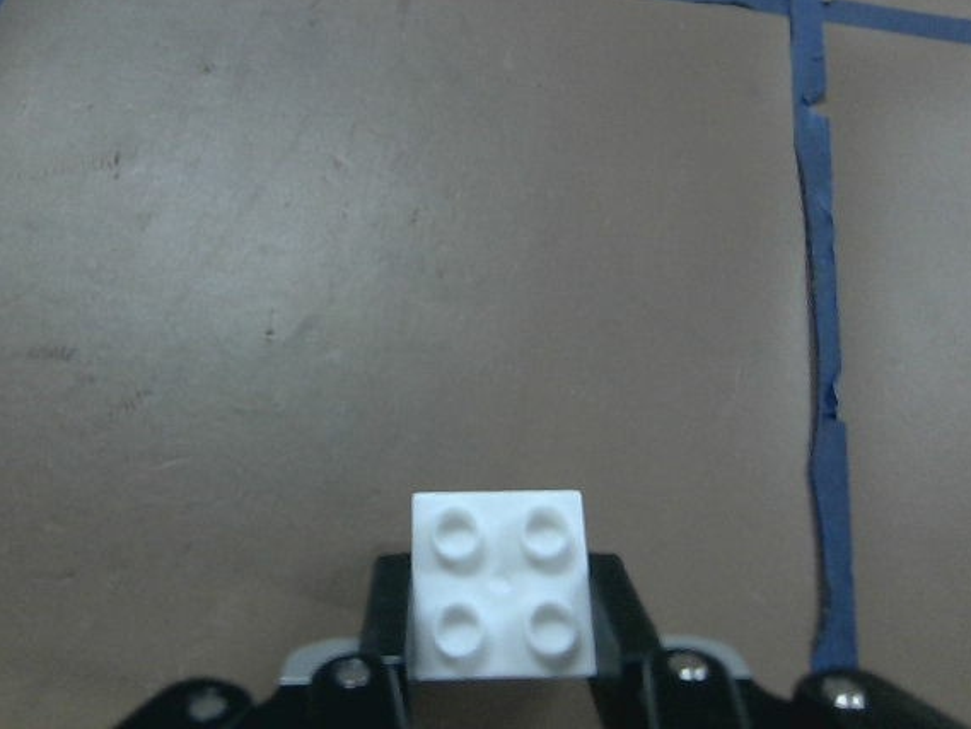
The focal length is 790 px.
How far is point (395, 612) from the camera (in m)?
0.134
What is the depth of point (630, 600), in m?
0.137
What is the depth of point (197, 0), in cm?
23.4
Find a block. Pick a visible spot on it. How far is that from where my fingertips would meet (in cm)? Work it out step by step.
Where the fingertips would meet: at (497, 605), depth ≈ 16.0 cm
Block: at (500, 588), depth ≈ 14.2 cm
Ahead = object depth - fingertip depth = 14.2 - 16.0 = -1.8 cm
Right of the fingertips ≈ -0.1 cm
Down from the fingertips ≈ -1.0 cm
Distance = √(ahead² + right² + down²) = √((-1.8)² + (-0.1)² + (-1.0)²) = 2.1 cm
